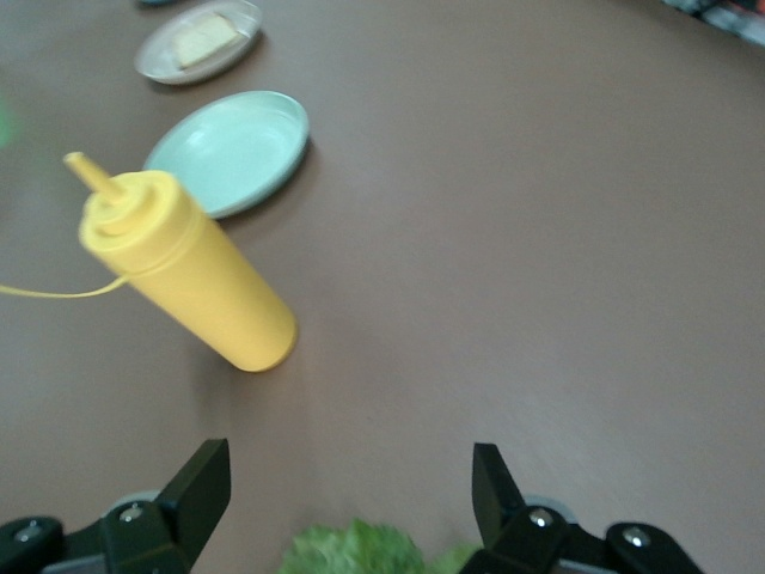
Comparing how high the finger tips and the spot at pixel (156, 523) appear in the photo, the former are higher.
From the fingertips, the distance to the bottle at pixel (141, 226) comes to 17.2 cm.
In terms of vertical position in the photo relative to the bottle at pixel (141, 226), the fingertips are further down.
